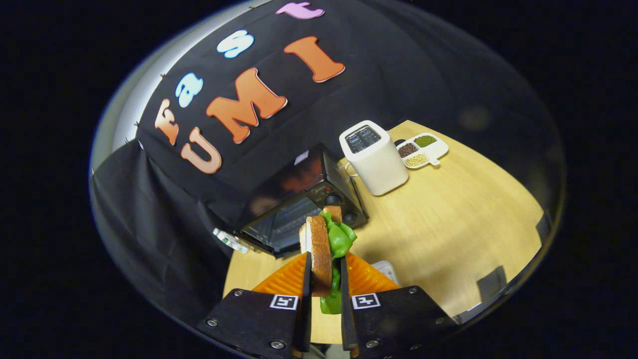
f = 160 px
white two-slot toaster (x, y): (374, 157)
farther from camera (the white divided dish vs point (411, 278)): white divided dish
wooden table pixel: (448, 230)
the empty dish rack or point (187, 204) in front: can't see any empty dish rack
